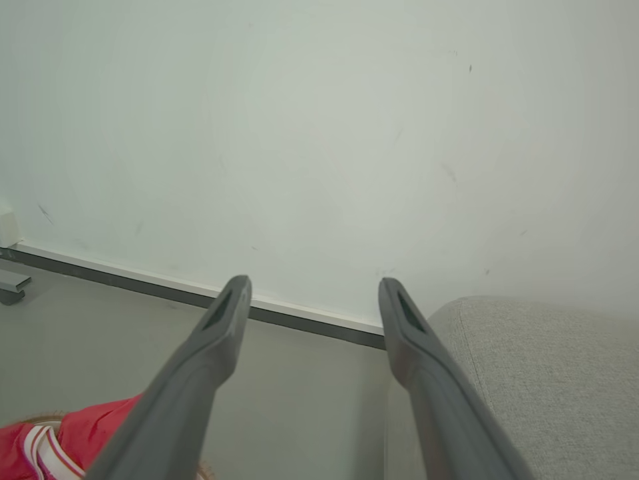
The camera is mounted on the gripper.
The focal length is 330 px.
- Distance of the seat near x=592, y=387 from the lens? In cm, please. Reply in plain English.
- That's 26.8 cm.
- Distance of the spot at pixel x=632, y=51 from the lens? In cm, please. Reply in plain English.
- That's 46.5 cm.
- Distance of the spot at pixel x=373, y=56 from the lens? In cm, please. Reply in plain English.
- That's 53.6 cm.
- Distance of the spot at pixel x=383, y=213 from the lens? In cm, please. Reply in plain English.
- That's 63.9 cm.
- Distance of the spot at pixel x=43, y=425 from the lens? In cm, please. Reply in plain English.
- That's 37.1 cm.
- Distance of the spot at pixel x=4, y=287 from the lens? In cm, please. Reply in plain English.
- That's 69.4 cm.
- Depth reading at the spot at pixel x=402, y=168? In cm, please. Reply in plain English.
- Roughly 59.7 cm from the viewpoint.
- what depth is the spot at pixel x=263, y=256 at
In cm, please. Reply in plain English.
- The depth is 73.0 cm.
